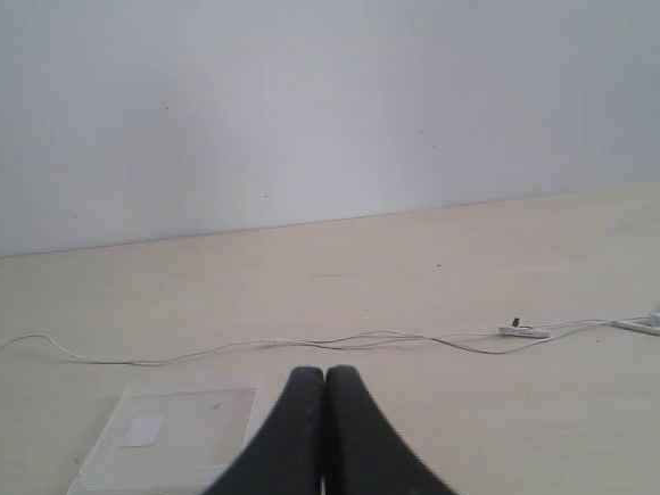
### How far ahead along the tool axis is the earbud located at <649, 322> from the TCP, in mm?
Around 296mm.

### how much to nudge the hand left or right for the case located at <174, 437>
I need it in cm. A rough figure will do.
Left by 10cm.

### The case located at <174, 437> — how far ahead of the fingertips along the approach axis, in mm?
Around 232mm.

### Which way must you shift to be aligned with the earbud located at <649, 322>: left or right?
Right.

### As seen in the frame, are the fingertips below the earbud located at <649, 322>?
Yes.

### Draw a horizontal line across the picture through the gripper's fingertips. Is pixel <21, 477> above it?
No.

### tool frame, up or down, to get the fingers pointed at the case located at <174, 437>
Down.

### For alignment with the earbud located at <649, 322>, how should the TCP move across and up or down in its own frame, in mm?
Right by 260mm, down by 135mm.

